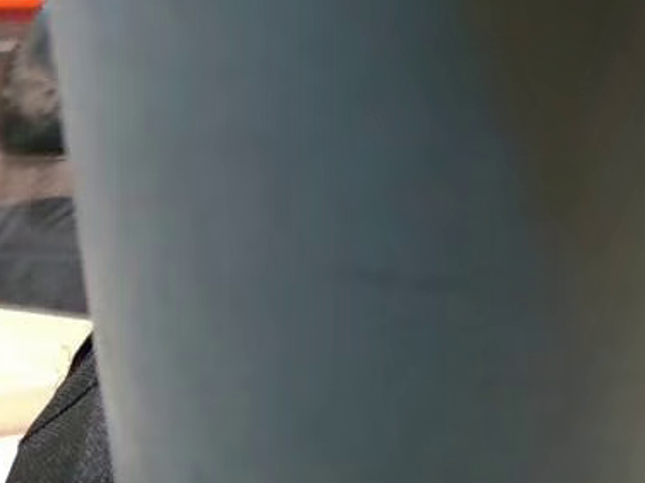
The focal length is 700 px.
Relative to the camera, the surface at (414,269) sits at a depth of 1.9 in.
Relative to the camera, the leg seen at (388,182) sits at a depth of 1.8 in.
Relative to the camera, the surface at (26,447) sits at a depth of 2.8 in.
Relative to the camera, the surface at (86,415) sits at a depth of 2.8 in.
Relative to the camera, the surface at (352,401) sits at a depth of 2.1 in.
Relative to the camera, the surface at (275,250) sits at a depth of 1.9 in.
